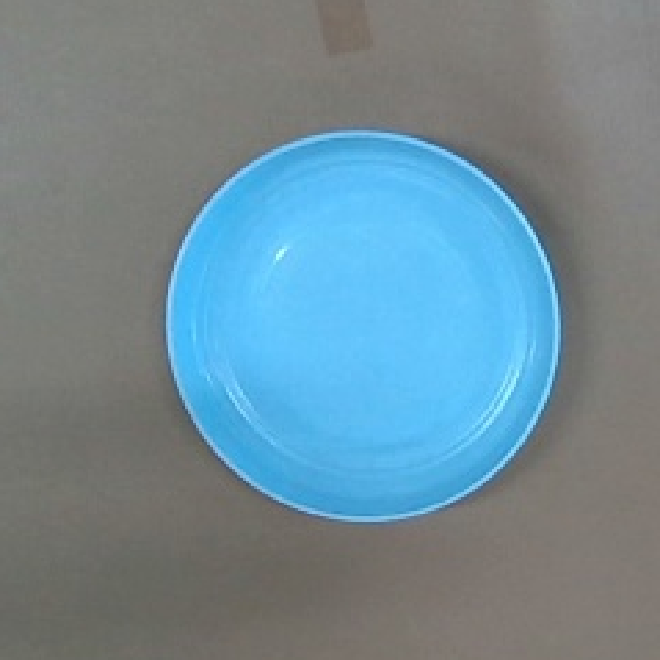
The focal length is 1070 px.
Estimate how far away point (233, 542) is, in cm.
58.1
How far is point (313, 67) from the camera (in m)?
0.542
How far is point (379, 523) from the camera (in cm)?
57.8
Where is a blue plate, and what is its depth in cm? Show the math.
Location: (368, 324)
Edge pixels: (222, 185), (504, 466)
Size in the image = sqrt((504 - 222)^2 + (466 - 185)^2) = 398 px
Real size: about 19.9 cm
Distance = focal length * real size / size in the image = 1070 * 19.9 / 398 = 53.5 cm
